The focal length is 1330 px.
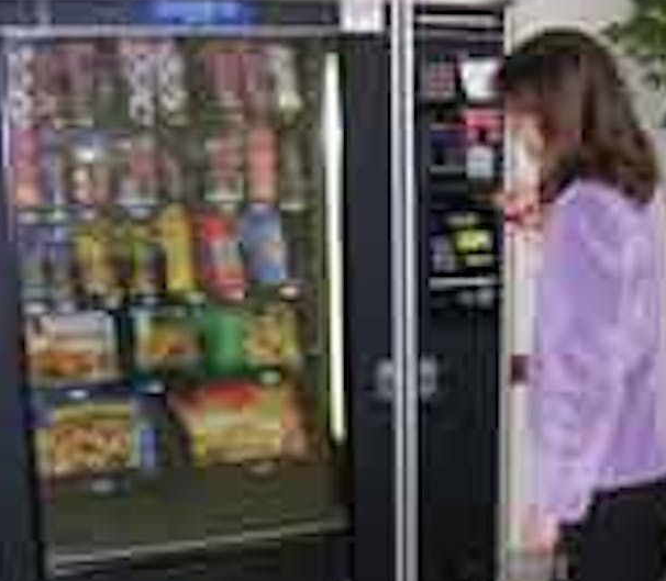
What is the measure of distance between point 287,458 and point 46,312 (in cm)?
68

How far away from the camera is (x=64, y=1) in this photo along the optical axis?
8.33 ft

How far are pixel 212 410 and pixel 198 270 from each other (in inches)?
13.7

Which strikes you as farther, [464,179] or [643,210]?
[464,179]

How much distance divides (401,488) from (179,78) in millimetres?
1011

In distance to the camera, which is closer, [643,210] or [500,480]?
[643,210]

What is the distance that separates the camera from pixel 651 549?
7.52ft

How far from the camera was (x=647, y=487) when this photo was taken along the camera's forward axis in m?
2.29

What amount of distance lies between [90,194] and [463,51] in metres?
0.86

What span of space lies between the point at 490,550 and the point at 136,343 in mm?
932

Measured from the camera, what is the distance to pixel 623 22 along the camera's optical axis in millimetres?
3625

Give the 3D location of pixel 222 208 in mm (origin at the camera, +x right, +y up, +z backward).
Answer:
(-249, 186, -2999)

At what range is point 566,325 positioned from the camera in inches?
86.3

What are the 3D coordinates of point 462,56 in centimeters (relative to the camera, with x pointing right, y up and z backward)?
(27, 50, -282)

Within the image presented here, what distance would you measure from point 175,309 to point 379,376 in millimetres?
491

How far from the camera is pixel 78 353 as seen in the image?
297 centimetres

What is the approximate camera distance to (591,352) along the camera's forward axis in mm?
2194

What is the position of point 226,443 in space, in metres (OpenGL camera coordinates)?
(-0.25, -0.36, -3.14)

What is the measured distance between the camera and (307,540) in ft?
9.72

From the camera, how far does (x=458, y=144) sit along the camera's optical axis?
2.83 metres

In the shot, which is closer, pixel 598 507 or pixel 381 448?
pixel 598 507
